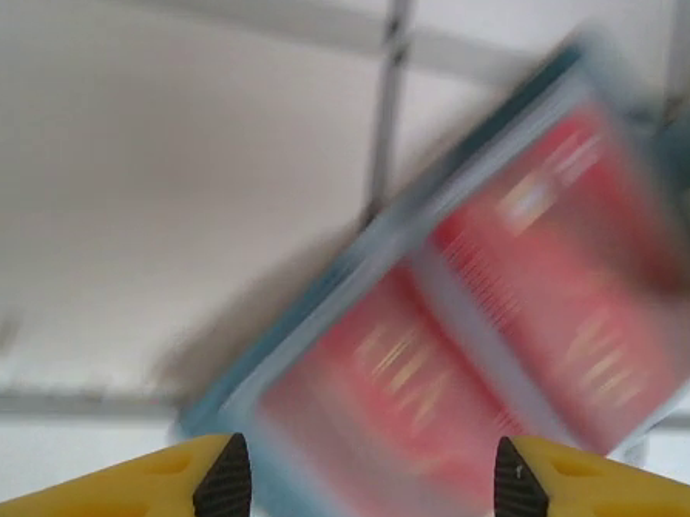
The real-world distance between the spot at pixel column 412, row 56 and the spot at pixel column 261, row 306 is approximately 7.8 centimetres.
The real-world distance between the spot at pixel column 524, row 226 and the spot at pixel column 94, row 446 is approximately 12.0 centimetres.
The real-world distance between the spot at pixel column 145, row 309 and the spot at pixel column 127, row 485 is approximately 7.8 centimetres.
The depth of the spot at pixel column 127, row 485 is 7.4 centimetres.
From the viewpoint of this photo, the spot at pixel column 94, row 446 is 14.6 centimetres away.
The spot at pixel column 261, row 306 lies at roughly 15.6 centimetres from the camera.
